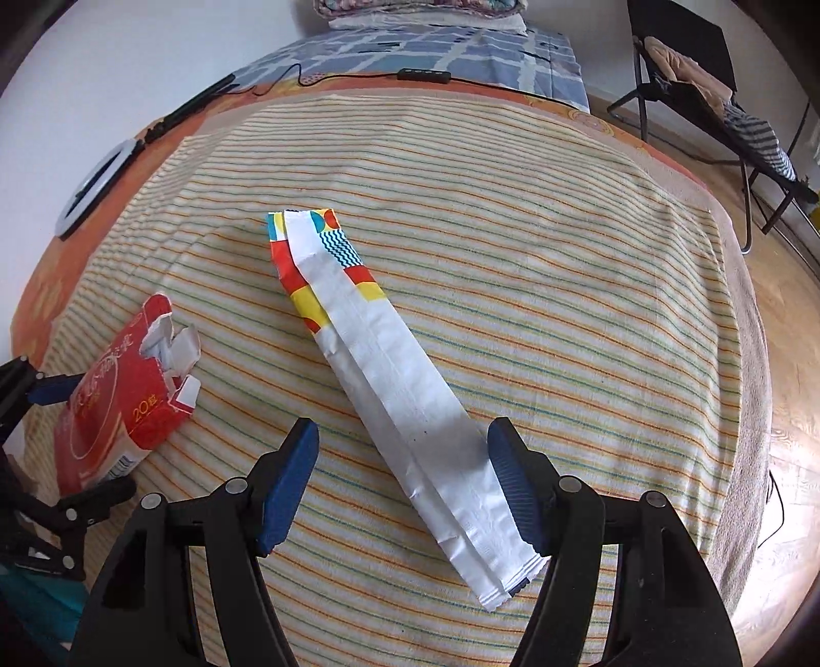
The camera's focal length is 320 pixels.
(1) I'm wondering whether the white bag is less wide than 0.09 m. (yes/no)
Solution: yes
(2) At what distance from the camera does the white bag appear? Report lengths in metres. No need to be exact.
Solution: 0.12 m
